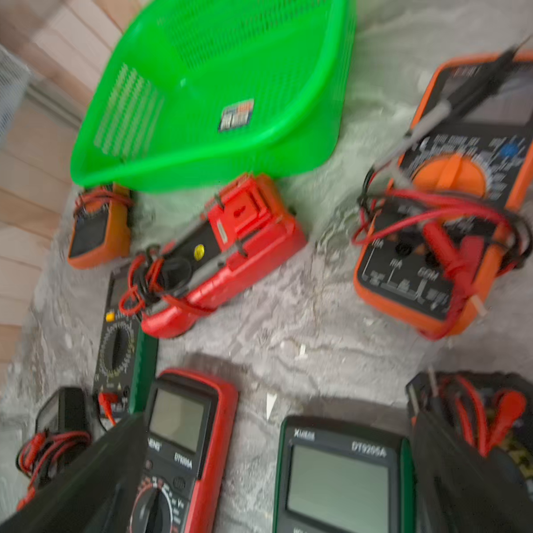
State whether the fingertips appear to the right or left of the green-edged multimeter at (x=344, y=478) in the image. Left.
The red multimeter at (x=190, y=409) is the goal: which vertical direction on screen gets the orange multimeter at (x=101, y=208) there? Down.
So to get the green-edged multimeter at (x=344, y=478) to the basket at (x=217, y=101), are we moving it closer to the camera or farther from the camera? Farther.
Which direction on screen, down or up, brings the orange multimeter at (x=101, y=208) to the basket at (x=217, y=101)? Up.
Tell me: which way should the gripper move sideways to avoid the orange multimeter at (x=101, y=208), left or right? Right.
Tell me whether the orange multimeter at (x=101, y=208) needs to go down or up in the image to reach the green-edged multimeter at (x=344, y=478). Down.
